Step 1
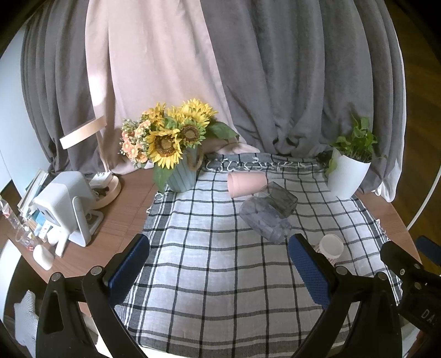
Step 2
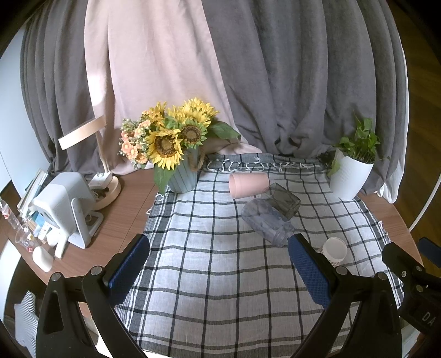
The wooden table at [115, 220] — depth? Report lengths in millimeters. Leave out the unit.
454
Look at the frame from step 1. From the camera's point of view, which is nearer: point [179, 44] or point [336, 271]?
point [336, 271]
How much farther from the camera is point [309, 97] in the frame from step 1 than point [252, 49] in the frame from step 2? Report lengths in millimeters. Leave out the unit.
58
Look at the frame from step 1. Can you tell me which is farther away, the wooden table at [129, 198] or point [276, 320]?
wooden table at [129, 198]
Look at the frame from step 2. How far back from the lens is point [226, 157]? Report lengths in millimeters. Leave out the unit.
624
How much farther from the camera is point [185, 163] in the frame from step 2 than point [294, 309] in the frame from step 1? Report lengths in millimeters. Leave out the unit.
217
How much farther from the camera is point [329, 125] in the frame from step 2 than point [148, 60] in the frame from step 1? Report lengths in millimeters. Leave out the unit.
117
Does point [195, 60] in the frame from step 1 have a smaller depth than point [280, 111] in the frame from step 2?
yes
